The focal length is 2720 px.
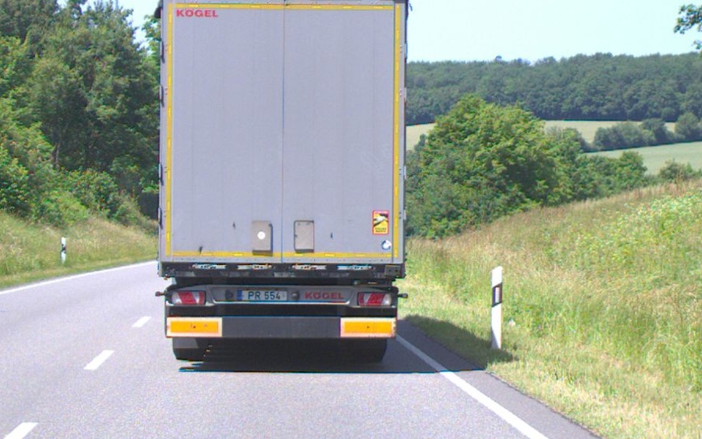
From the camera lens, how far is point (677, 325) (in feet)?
100

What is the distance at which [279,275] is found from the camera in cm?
2707

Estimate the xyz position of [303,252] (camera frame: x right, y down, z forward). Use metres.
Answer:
(-0.48, 0.32, 27.14)

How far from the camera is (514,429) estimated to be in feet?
67.0

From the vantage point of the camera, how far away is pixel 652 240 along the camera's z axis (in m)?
52.6

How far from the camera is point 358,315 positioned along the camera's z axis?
2817 centimetres

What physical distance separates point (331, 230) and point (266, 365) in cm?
303

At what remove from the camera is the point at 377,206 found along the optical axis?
2704cm

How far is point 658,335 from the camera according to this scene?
102 ft

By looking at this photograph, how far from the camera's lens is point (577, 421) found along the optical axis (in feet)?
70.5

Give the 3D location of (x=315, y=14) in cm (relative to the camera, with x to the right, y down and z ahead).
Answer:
(-36, -202, 2703)

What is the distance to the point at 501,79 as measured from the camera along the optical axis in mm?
27067

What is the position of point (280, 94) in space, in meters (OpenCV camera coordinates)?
(-0.70, -1.23, 27.02)
